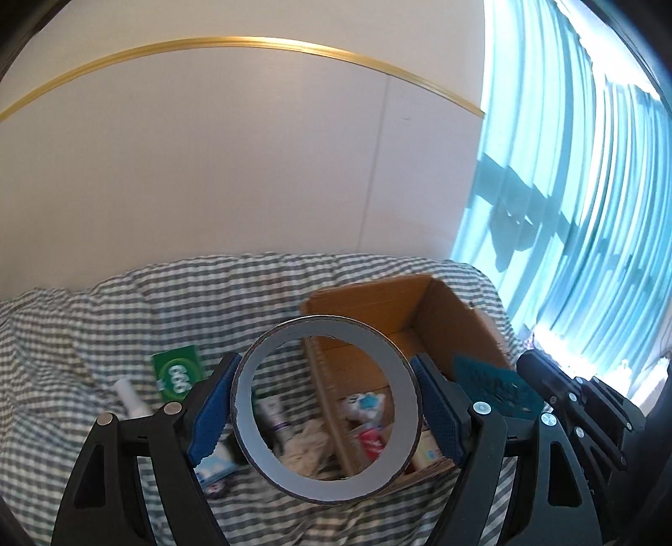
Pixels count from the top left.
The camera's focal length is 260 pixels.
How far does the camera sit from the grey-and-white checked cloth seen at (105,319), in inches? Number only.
12.9
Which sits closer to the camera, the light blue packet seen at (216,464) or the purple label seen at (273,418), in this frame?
light blue packet
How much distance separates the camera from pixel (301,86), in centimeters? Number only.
36.6
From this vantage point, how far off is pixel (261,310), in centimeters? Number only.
45.1
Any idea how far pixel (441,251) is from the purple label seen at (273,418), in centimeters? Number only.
62.5
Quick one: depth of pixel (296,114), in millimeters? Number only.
395
